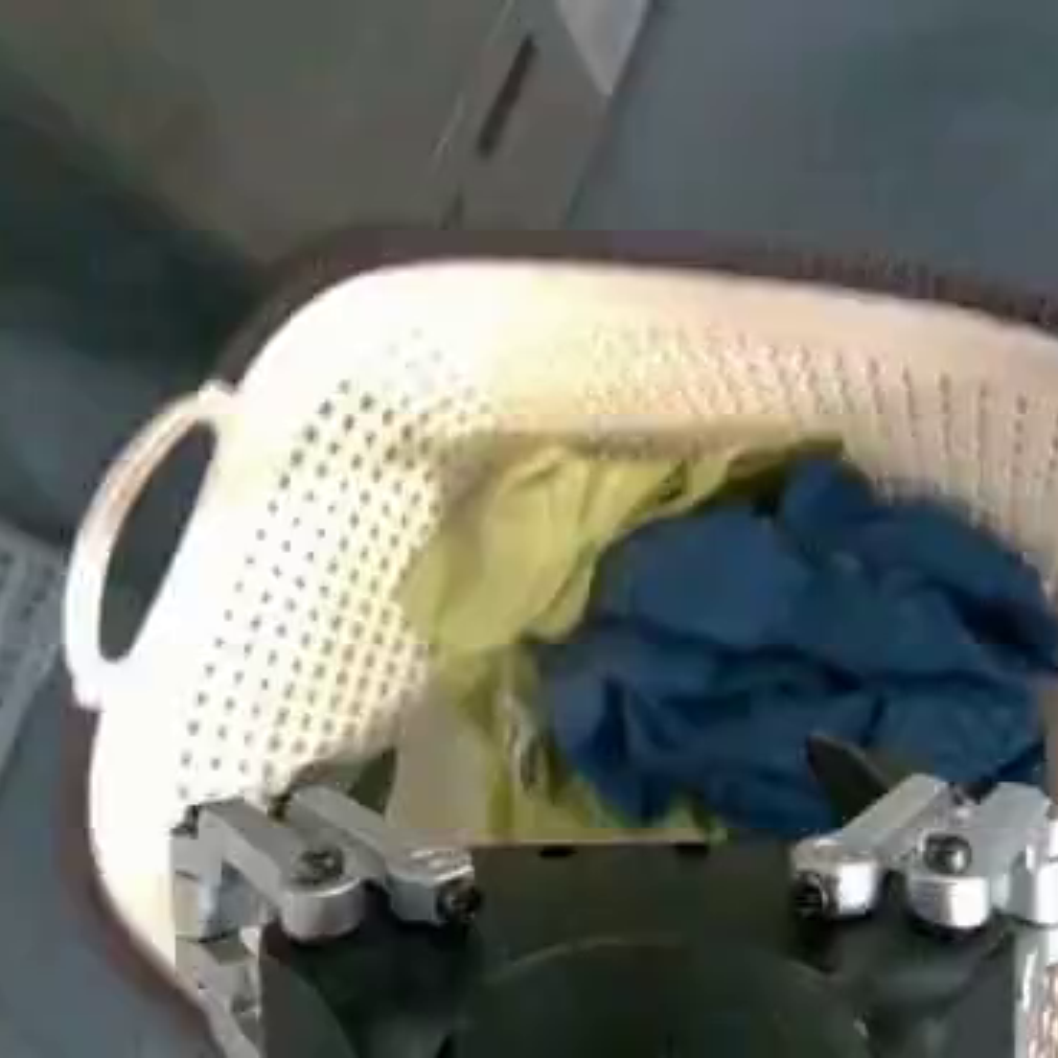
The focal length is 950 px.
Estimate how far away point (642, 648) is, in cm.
46.1
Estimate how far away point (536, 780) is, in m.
0.495
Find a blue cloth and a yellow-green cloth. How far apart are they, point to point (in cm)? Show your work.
Blue cloth: pixel (832, 616), depth ≈ 43.5 cm
Yellow-green cloth: pixel (498, 573), depth ≈ 50.0 cm
Gap across the image ≈ 15.8 cm
Depth gap = 50.0 − 43.5 = 6.5 cm
Total distance = √(gap across the image² + depth gap²) = √(15.8² + 6.5²) = 17.1 cm
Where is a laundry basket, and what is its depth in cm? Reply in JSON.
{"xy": [447, 346], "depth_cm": 44.3}
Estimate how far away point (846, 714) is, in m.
0.428
